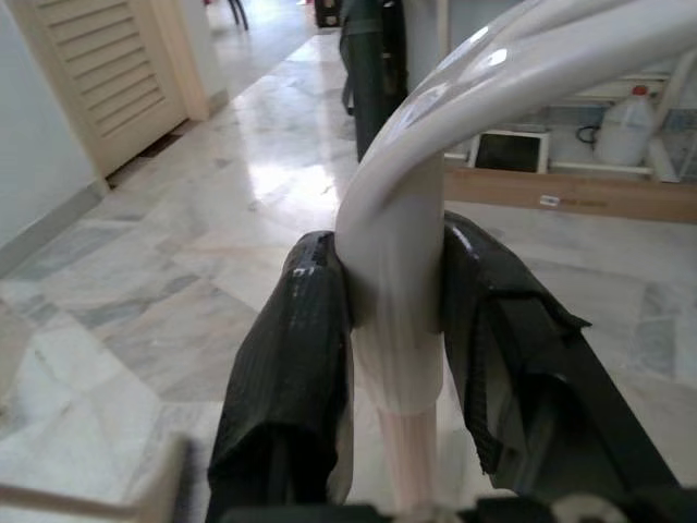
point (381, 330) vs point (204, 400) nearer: point (381, 330)
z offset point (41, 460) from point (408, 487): 76.3 cm
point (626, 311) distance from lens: 100.7 cm
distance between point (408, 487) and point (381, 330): 6.5 cm
